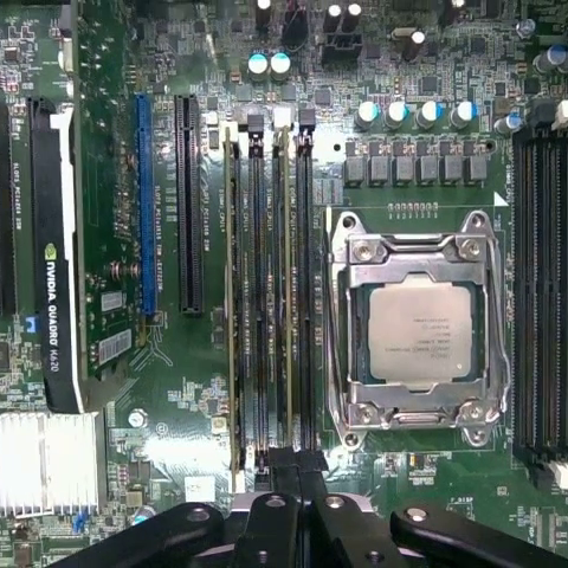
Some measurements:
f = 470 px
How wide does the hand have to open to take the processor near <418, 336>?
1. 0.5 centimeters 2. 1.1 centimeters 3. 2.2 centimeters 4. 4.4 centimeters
4
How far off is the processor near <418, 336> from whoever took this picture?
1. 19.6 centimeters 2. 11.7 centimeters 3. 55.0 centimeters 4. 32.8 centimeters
1
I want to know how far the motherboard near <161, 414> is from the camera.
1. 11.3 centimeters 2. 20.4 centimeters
2
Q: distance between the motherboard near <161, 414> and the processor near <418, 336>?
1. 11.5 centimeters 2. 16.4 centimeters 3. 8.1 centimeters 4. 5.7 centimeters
1
